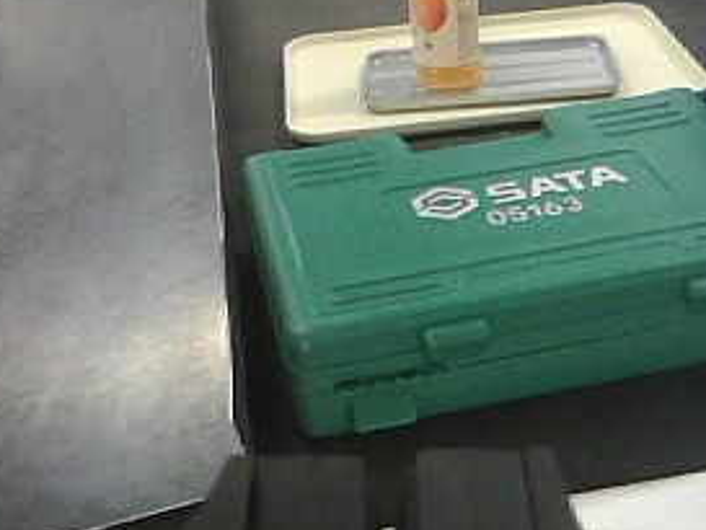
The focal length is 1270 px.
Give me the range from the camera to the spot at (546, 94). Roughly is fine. 113 centimeters
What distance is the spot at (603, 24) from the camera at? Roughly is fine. 129 centimeters
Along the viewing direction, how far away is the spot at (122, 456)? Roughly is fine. 67 centimeters
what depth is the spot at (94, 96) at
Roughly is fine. 119 centimeters
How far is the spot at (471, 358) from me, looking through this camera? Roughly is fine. 72 centimeters
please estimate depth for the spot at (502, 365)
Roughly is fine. 73 centimeters
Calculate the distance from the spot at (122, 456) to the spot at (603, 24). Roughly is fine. 80 centimeters
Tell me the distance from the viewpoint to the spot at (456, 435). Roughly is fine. 73 centimeters
